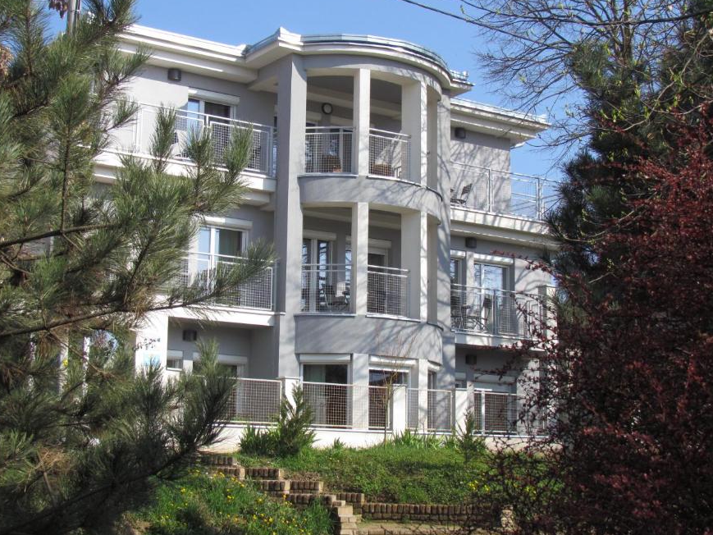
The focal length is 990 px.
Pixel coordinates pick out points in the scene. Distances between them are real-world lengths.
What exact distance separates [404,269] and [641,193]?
45.5 feet

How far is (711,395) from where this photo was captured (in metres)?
5.47

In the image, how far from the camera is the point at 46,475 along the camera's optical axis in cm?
669

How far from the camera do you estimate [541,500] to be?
21.3 ft

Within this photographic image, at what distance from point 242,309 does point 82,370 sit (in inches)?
583

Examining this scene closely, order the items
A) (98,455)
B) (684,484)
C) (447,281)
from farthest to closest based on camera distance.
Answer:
(447,281), (98,455), (684,484)

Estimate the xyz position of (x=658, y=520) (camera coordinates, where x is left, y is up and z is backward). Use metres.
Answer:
(-1.58, -1.32, -5.22)

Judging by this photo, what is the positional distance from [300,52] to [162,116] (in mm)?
17393

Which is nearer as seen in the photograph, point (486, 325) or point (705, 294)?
point (705, 294)

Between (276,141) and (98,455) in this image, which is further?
(276,141)

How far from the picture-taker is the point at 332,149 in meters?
24.8

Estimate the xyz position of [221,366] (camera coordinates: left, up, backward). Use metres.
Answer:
(0.89, -0.65, -6.48)

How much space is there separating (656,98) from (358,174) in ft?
41.3

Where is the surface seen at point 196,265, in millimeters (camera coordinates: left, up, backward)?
(3703, 48, -22807)

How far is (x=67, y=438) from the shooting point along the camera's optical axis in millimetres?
7534

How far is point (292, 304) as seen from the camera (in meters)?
23.3

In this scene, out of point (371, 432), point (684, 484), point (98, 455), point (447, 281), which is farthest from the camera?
point (447, 281)

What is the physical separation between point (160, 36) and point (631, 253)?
62.4 feet

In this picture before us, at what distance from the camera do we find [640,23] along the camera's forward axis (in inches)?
396

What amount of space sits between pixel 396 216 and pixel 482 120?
5.26 m

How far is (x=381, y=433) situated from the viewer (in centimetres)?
2210

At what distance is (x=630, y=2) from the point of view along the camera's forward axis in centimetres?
1297

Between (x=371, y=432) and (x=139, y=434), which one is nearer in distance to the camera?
(x=139, y=434)
